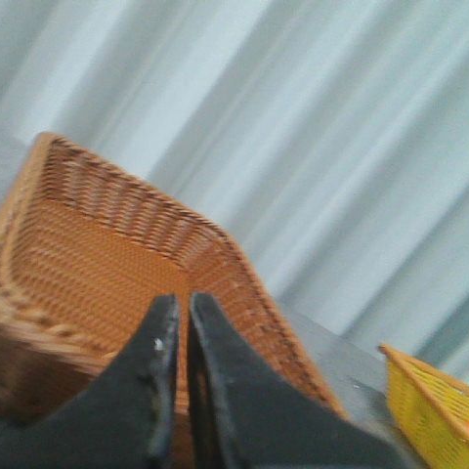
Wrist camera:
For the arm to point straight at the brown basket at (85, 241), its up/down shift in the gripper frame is 10.1 cm down.
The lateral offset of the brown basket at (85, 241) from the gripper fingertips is 8.2 cm to the left.
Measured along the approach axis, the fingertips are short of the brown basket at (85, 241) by 29.7 cm.
